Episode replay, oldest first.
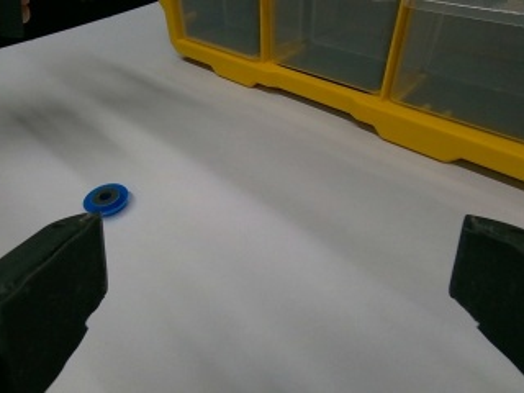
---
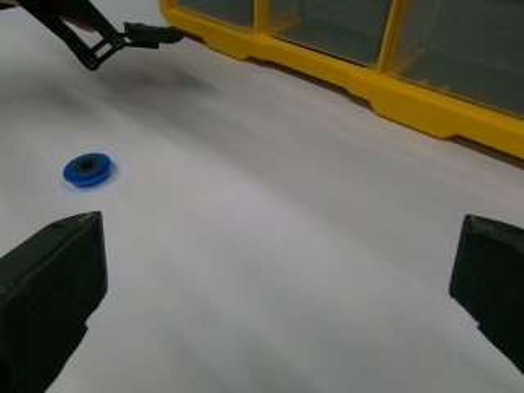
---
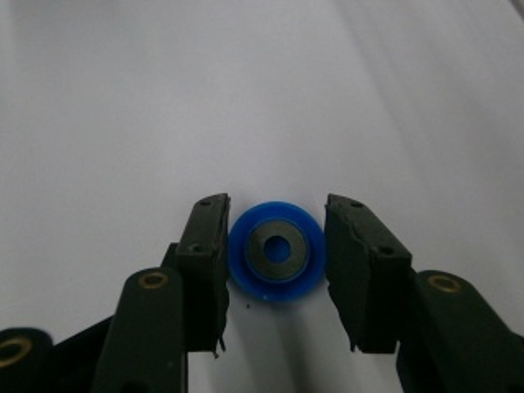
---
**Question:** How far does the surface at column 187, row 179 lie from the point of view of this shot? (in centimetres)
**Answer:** about 11.5cm

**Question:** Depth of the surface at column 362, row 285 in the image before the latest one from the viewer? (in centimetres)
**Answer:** about 16.8cm

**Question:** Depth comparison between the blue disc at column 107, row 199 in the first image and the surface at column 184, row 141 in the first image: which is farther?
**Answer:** the surface at column 184, row 141 in the first image

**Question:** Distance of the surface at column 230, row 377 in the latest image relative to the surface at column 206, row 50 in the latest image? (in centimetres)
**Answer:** about 11.0cm

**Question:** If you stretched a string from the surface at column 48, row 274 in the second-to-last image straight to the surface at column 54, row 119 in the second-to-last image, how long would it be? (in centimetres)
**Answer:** about 24.4cm

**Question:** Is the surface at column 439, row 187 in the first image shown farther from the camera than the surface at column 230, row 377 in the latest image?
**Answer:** yes

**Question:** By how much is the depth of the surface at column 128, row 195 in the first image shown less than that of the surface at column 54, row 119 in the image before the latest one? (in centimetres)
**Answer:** 3.5cm

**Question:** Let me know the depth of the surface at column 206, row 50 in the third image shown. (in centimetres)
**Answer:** about 13.0cm

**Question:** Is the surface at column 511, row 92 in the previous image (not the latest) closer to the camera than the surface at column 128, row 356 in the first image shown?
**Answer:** no

